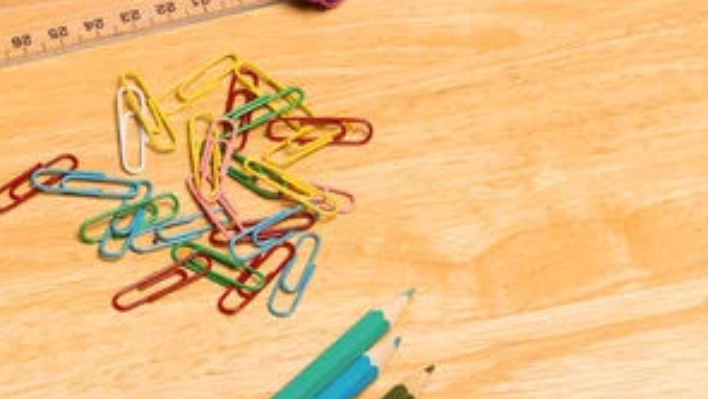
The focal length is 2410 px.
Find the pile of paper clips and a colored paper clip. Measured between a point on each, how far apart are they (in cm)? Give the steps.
Pile of paper clips: at (212, 183), depth ≈ 64.5 cm
Colored paper clip: at (90, 191), depth ≈ 64.1 cm
Difference across the image ≈ 3.2 cm
Depth difference = 64.5 − 64.1 = 0.4 cm
Distance = √(difference across the image² + depth difference²) = √(3.2² + 0.4²) = 3.2 cm
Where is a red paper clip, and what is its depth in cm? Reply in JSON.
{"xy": [25, 186], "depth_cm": 64.2}
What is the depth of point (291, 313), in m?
0.623
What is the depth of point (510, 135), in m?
0.658
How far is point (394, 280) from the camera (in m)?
0.629
